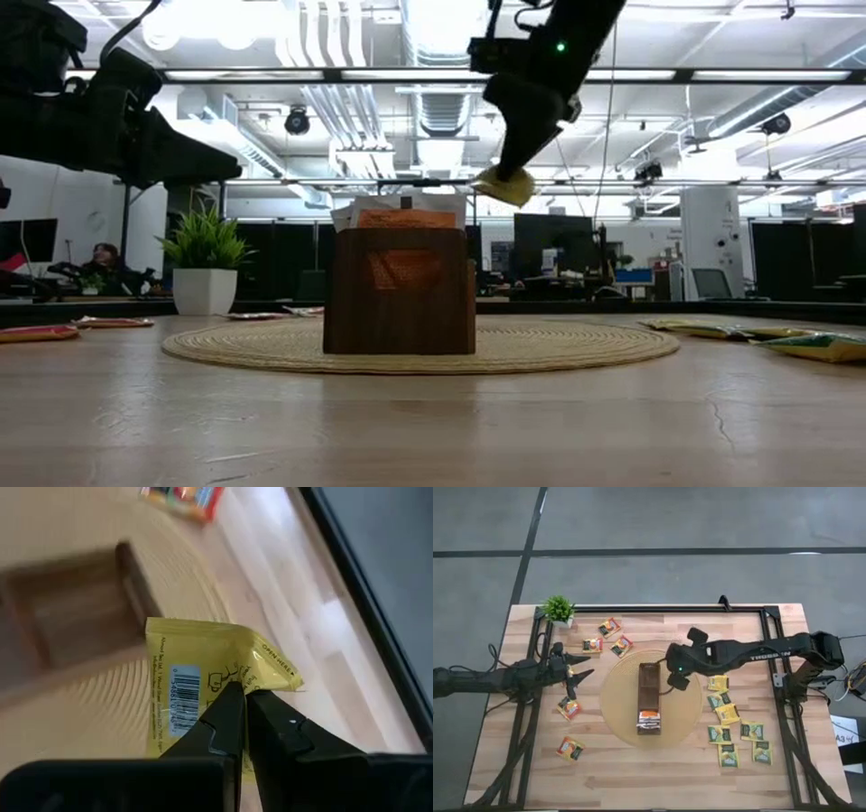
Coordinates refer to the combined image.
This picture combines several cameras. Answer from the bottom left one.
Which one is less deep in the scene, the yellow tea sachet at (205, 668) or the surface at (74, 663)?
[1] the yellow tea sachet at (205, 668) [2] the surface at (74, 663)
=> [1] the yellow tea sachet at (205, 668)
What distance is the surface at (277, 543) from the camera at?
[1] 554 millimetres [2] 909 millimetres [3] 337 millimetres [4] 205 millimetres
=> [3] 337 millimetres
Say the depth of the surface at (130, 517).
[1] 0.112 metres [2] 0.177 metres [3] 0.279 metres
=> [3] 0.279 metres
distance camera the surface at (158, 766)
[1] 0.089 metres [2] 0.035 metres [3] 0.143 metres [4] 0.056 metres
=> [2] 0.035 metres
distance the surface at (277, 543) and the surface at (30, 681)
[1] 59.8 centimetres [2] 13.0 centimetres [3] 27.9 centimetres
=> [3] 27.9 centimetres
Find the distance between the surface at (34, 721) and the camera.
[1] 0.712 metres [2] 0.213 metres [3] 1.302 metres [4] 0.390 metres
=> [2] 0.213 metres
